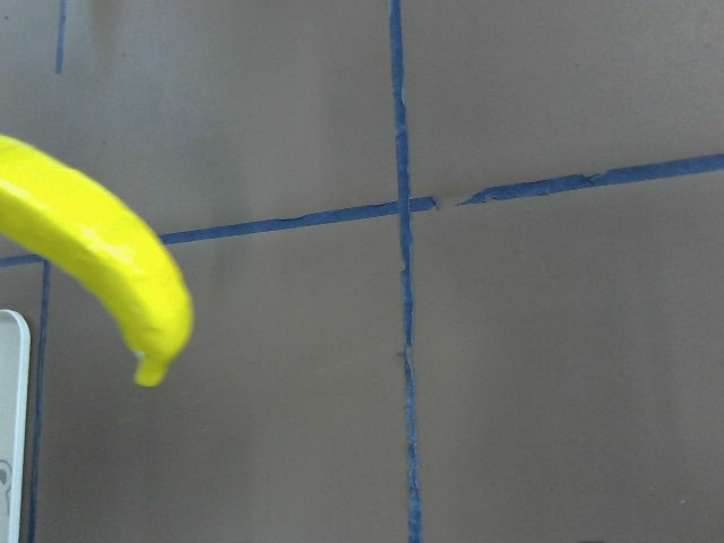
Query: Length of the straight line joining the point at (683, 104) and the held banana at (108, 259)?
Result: 34.0 cm
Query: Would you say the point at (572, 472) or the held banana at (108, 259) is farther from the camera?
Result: The point at (572, 472)
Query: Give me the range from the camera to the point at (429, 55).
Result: 40.0 cm
